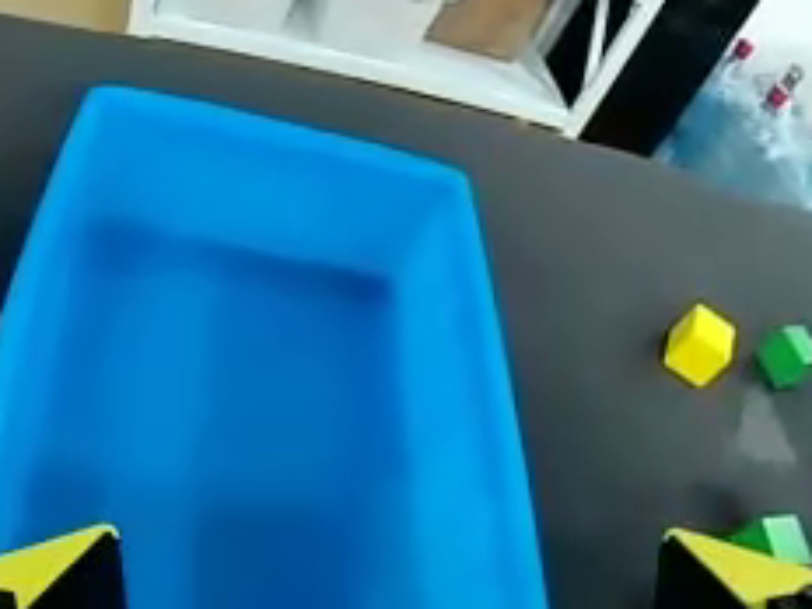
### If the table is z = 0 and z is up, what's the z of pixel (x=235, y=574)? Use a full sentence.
Measured up from the table, pixel (x=235, y=574) is at 0.00 m.

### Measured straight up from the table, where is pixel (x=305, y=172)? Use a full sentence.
Measured up from the table, pixel (x=305, y=172) is at 0.06 m.

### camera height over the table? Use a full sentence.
The lens's height over the table is 0.26 m.

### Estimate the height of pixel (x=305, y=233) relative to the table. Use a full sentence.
Pixel (x=305, y=233) is 0.02 m above the table.

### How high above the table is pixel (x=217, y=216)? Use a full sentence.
Relative to the table, the height of pixel (x=217, y=216) is 0.02 m.

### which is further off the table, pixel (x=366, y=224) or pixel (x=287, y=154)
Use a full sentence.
The one that's higher is pixel (x=287, y=154).

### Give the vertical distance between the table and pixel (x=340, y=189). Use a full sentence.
Measured up from the table, pixel (x=340, y=189) is at 0.05 m.

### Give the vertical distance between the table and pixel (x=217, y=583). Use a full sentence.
Relative to the table, the height of pixel (x=217, y=583) is 0.00 m.

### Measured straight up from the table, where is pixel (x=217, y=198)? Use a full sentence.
Relative to the table, the height of pixel (x=217, y=198) is 0.03 m.

